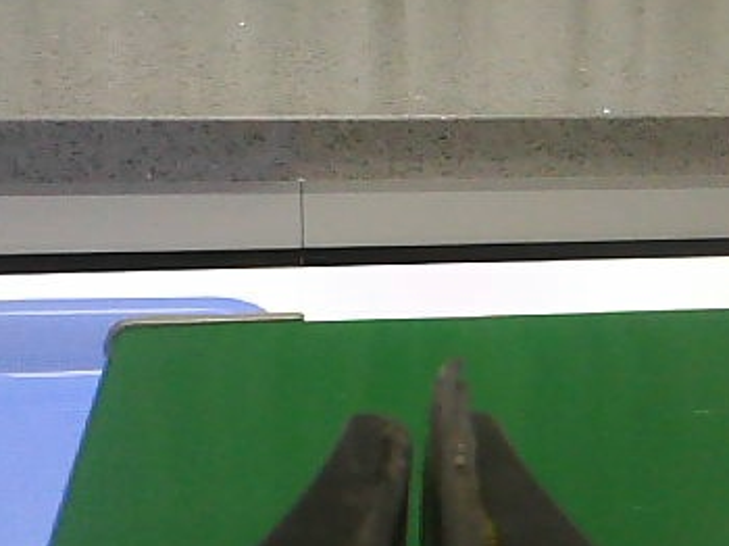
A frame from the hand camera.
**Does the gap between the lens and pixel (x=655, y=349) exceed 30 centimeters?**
yes

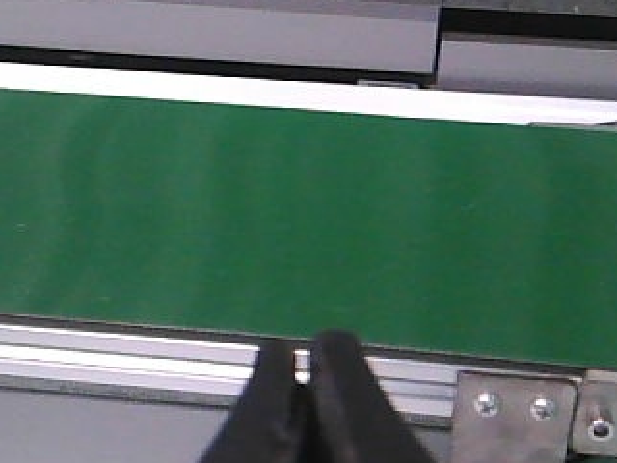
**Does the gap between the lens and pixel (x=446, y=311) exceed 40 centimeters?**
no

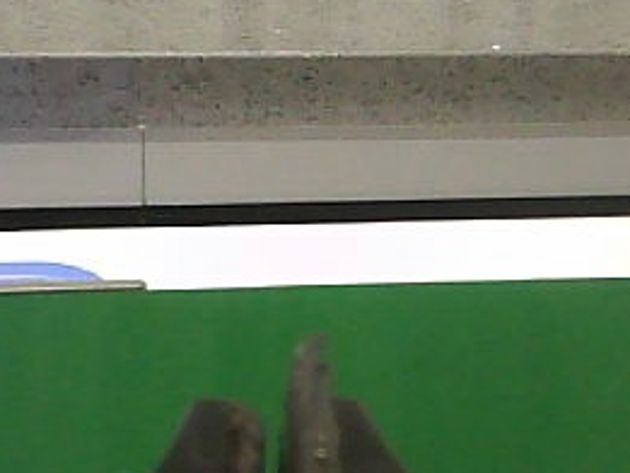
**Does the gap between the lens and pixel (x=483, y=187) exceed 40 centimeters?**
yes

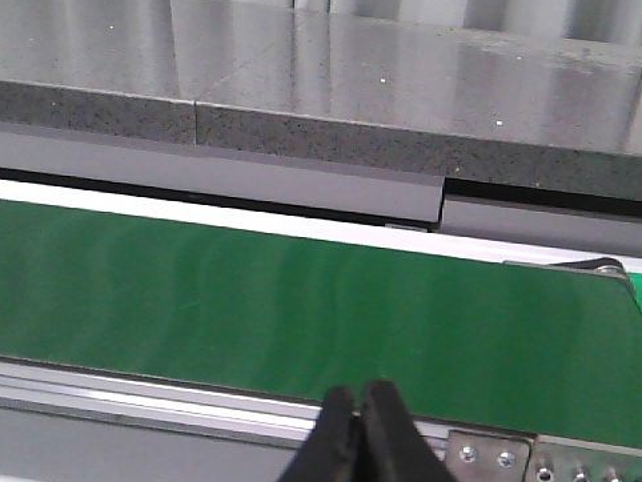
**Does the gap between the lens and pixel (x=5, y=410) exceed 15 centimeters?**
yes

